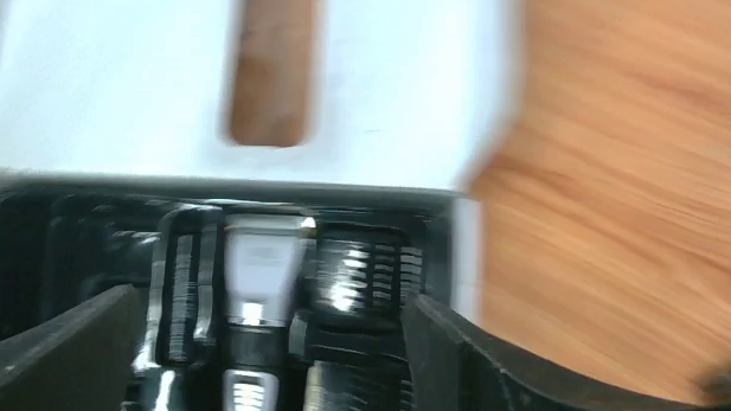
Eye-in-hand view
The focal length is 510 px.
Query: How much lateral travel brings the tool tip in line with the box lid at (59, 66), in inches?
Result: left: 5 in
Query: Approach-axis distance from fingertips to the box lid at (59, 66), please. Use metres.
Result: roughly 0.17 m
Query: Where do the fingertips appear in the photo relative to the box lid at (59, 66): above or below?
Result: below
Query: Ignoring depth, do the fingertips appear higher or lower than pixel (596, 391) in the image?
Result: higher
